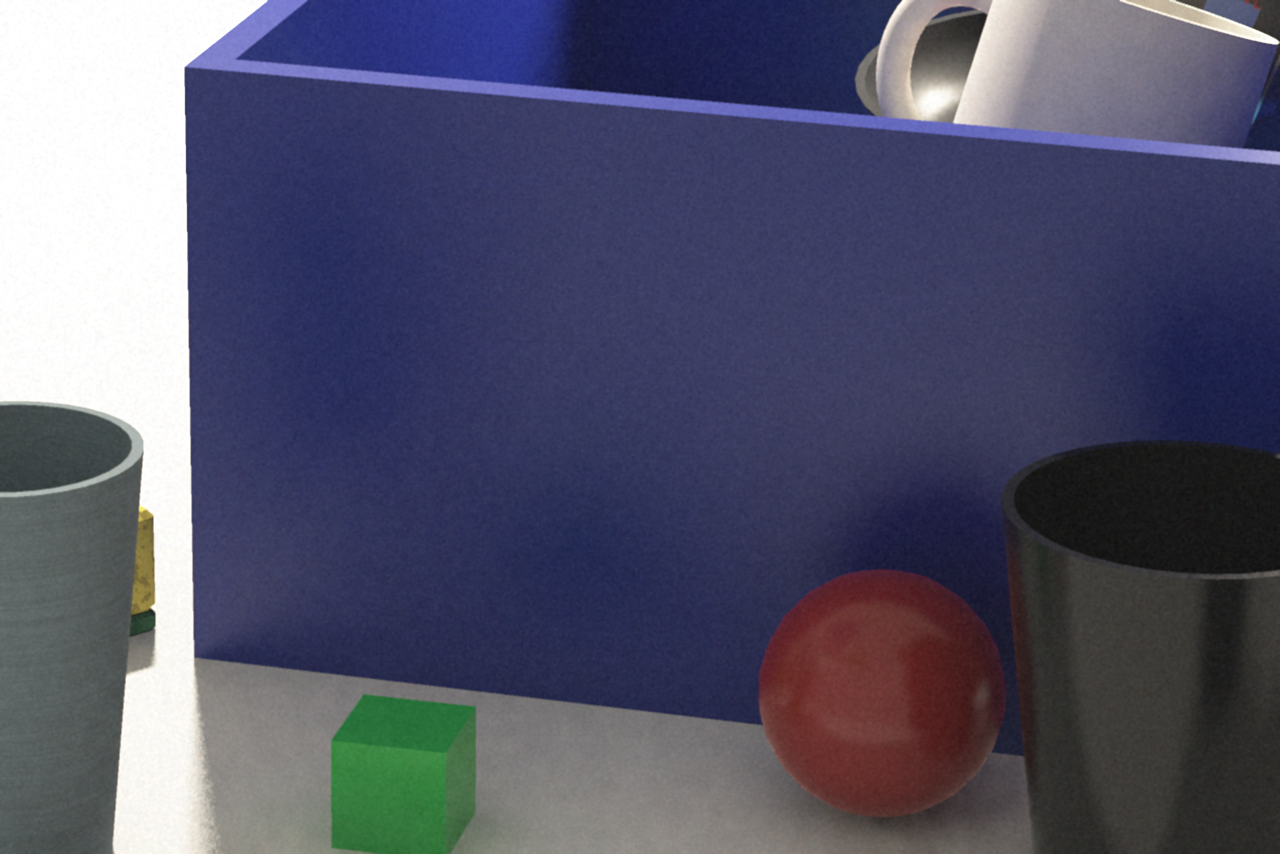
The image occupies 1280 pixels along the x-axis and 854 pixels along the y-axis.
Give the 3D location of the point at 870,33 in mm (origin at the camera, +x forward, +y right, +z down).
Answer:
(1597, 79, -134)

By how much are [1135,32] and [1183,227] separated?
0.387ft

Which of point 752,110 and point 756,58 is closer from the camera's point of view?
point 752,110

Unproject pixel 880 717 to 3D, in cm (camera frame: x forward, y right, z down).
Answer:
(117.2, 6.0, 7.3)

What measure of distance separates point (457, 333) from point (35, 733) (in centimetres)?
17.4

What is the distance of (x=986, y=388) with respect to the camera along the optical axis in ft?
3.98

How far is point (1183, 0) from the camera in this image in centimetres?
140.3

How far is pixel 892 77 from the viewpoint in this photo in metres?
1.36

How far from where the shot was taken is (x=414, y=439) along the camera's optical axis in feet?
4.13

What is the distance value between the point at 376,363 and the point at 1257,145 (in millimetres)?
435

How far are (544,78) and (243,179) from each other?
333 millimetres

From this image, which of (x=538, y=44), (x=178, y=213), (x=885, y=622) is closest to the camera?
(x=885, y=622)

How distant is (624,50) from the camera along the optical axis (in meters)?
1.62

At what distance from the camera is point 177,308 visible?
5.162ft

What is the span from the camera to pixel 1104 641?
1.10 m

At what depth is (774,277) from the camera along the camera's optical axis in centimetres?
121.6

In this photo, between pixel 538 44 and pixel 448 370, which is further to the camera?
pixel 538 44
